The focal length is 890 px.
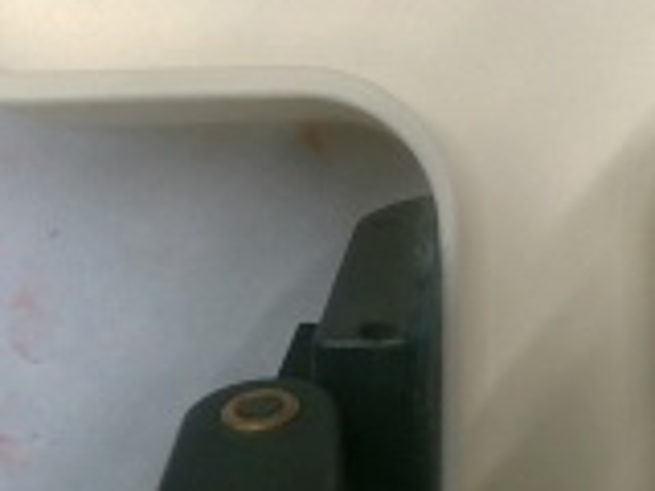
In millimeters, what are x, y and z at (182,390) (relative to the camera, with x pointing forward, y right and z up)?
(114, -17, -18)

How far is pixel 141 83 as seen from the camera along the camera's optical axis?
93 millimetres

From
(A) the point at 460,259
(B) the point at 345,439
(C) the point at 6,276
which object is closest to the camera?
(B) the point at 345,439

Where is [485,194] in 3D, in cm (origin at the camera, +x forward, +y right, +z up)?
(10.2, 1.8, 0.6)

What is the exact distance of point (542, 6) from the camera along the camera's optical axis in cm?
10.4

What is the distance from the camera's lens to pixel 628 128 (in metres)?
0.100

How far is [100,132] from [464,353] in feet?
0.170

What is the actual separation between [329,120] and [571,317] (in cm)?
3.5

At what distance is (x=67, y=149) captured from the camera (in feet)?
0.395

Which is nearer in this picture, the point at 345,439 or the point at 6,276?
the point at 345,439

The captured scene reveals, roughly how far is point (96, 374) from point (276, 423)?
0.169ft

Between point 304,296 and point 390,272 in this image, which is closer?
point 390,272

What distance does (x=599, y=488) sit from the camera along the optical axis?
0.095 m

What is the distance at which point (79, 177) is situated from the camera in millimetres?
120

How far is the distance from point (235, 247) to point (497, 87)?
0.122ft

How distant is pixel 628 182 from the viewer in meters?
0.099

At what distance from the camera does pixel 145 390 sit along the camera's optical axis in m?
0.114

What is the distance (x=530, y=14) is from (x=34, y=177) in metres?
0.064

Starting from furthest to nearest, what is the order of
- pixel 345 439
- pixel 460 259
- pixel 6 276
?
pixel 6 276 → pixel 460 259 → pixel 345 439

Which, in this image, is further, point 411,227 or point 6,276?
point 6,276

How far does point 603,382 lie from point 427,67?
0.042 m

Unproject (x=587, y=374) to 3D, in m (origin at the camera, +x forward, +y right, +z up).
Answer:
(0.097, 0.029, -0.014)

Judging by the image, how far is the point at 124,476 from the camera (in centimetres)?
11.4
